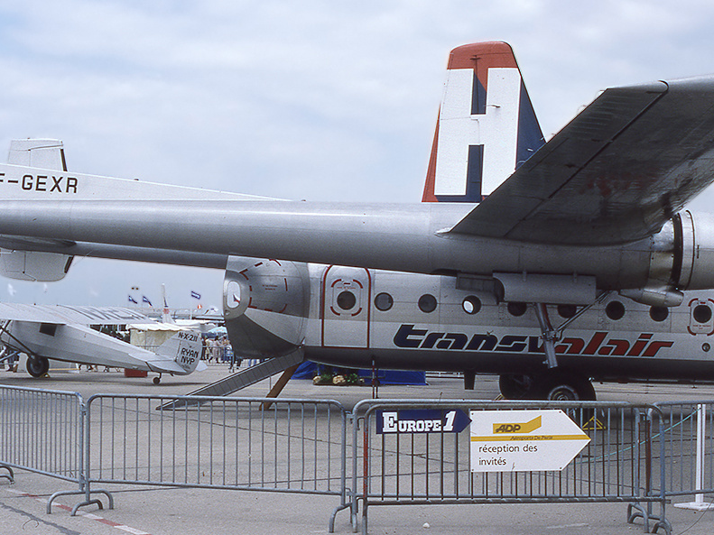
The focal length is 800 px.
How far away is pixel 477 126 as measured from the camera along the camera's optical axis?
15674mm

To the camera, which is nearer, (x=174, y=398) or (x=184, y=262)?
(x=174, y=398)

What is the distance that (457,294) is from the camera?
15.2 metres

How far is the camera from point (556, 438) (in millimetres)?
7211

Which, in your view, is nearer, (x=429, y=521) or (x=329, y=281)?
(x=429, y=521)

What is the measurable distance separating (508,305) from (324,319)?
360 centimetres

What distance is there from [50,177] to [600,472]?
10115 millimetres

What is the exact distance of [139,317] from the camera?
40765 mm

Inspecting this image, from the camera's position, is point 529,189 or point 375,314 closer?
point 529,189

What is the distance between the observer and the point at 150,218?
1227 centimetres

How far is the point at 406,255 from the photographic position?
41.3 ft

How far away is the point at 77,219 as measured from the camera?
1251cm

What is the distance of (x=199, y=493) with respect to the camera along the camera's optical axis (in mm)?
8997

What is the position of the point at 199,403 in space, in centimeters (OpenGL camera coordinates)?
(-169, -147, -862)

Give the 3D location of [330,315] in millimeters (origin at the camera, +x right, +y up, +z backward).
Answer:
(-508, -944, -15653)

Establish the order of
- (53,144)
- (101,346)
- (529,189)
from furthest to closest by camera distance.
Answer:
1. (101,346)
2. (53,144)
3. (529,189)

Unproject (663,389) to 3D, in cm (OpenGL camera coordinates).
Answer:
(1189, -473, -3035)

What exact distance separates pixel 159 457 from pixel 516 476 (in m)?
5.90

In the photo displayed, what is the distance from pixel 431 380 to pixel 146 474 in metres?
27.2

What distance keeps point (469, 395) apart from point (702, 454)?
15.1 meters

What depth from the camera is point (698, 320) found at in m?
15.0

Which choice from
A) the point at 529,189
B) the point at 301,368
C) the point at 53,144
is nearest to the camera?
the point at 529,189

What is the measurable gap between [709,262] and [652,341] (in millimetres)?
2469
